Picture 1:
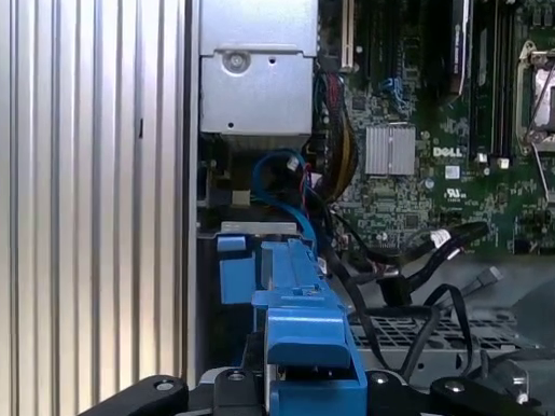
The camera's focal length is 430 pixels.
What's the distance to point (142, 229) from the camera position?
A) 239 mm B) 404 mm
B
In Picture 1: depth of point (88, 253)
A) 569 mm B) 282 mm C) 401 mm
C
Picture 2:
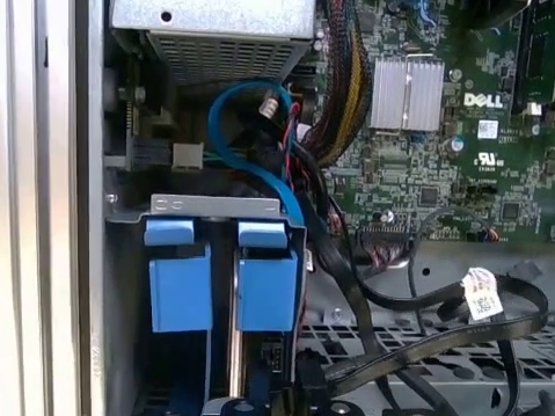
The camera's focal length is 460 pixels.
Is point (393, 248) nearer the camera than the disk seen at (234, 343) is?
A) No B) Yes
A
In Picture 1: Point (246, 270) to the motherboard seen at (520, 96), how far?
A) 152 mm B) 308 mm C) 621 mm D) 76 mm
B
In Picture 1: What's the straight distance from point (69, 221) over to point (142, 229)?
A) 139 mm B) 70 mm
B
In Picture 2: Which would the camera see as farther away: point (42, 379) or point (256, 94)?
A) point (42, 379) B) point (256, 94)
A
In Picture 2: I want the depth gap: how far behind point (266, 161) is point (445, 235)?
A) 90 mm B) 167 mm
A
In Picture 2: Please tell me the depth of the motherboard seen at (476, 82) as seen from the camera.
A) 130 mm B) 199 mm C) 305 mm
C
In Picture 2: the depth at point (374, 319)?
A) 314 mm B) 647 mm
A
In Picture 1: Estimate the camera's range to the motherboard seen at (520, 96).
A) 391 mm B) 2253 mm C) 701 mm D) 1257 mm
A
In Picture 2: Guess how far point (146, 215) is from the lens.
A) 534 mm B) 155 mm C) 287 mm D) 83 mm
B
